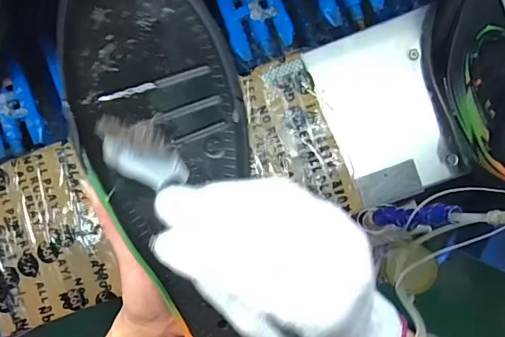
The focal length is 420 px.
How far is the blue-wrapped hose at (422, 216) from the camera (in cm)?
51.7
